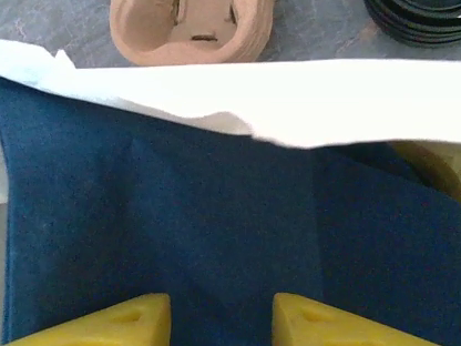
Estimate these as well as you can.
Question: Given the gripper's current pointing direction, how far ahead of the fingertips is the blue napkin at (194, 211) in m? Tell me briefly.
Answer: 0.016 metres along the approach axis.

Question: Which direction along the image's vertical axis must the gripper shift to point at the blue napkin at (194, 211)? Tell me briefly.
Answer: Up.

